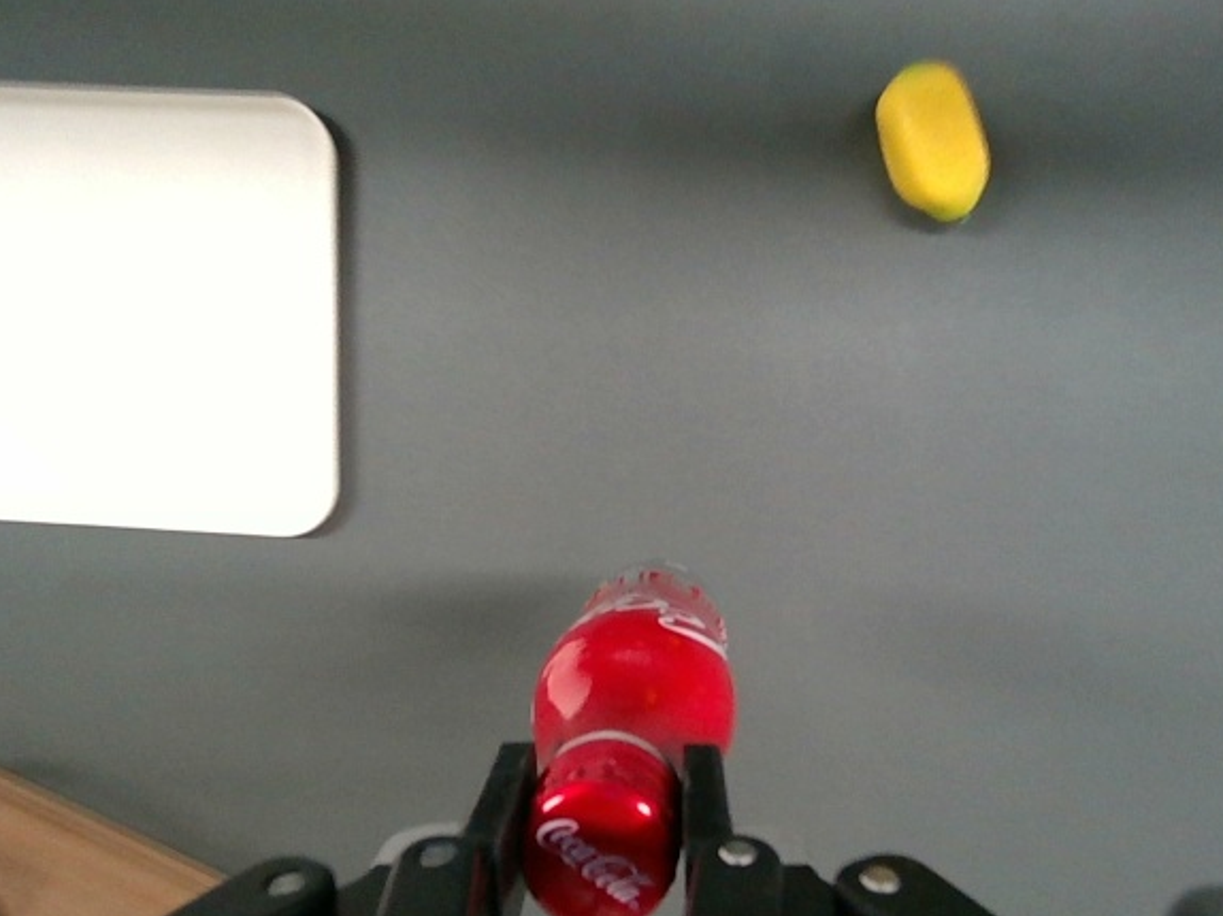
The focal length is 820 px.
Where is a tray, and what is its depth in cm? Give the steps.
Position in the image: (139, 309)
Endpoints: (149, 90), (149, 529)
Span in pixels = 529 - 90 = 439 px
Actual span ≈ 27.0 cm
Distance from the camera = focal length * actual span / span in pixels = 820 * 27.0 / 439 = 50.4 cm
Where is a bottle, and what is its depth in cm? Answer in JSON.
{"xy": [631, 699], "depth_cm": 16.9}
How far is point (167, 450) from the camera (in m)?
0.521
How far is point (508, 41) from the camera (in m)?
0.482
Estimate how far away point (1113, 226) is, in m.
0.485
